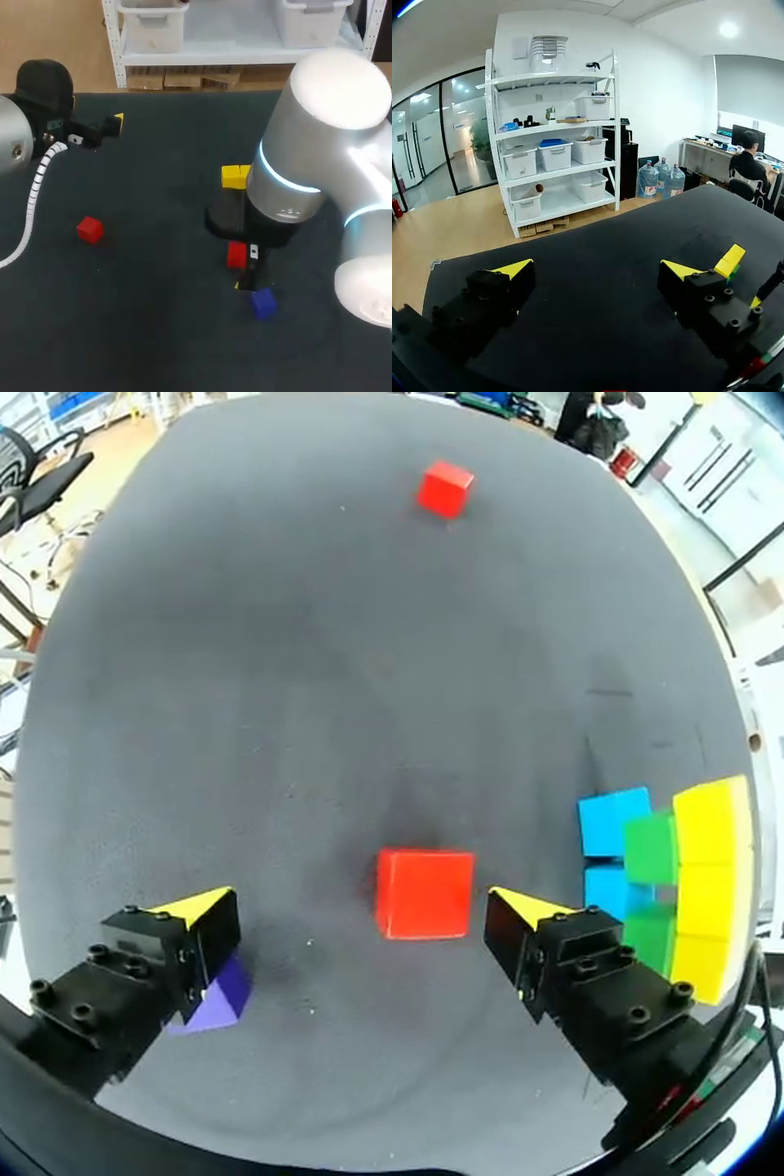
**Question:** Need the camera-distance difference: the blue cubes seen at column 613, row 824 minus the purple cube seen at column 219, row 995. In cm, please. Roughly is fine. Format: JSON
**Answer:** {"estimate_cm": 5}

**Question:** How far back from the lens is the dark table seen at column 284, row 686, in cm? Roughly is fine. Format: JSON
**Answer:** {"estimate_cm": 14}

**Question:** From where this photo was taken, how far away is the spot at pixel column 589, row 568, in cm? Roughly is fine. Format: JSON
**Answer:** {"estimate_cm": 20}

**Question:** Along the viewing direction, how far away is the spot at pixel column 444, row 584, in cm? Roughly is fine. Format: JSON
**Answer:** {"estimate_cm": 17}

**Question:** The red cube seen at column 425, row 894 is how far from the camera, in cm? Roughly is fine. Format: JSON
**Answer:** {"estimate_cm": 11}

